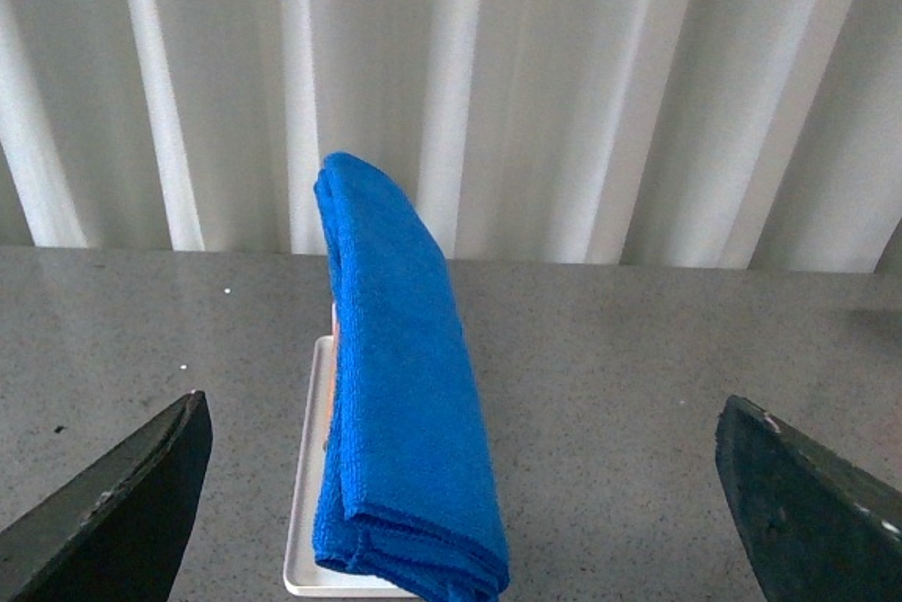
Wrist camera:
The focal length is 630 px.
### How far is the bright blue microfibre towel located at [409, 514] in front of your fingers, counting only the direction they point?
about 4 inches

### how far left right up down to get on the bright blue microfibre towel
0 inches left, 6 inches down

